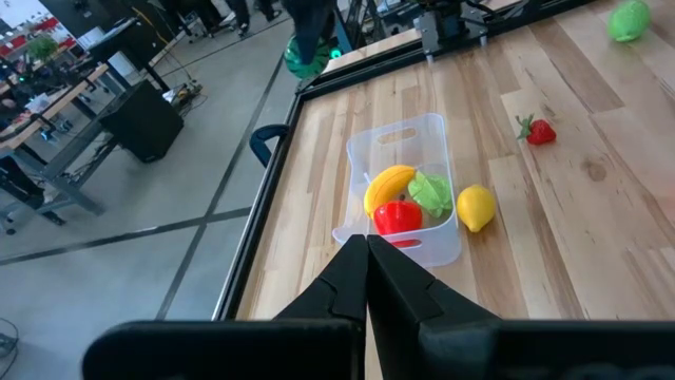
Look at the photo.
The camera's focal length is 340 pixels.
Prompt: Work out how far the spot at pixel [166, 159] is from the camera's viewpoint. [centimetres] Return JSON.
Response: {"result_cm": 286.3}

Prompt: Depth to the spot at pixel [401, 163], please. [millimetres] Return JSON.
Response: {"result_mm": 541}

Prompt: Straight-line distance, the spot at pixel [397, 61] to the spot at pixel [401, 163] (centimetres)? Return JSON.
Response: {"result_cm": 30.0}

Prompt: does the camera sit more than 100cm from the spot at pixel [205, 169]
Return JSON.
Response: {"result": true}

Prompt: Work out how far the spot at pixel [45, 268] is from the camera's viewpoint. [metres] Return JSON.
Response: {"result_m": 2.420}

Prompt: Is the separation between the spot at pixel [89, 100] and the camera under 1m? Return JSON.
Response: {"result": false}

